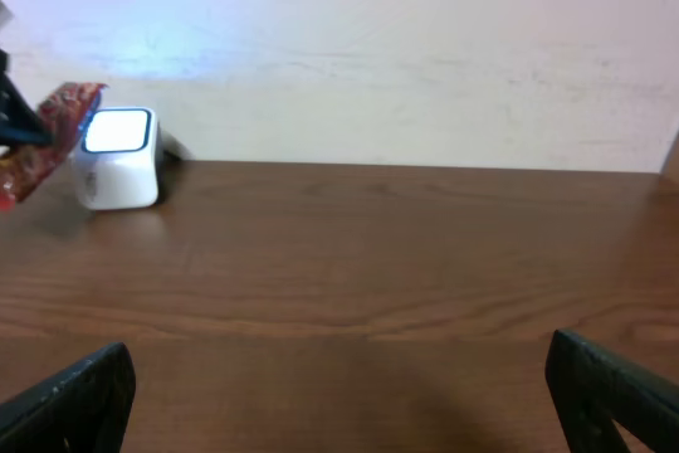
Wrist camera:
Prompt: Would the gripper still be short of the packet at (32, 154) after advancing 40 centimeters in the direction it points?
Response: No

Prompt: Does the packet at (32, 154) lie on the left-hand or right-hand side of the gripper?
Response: Left

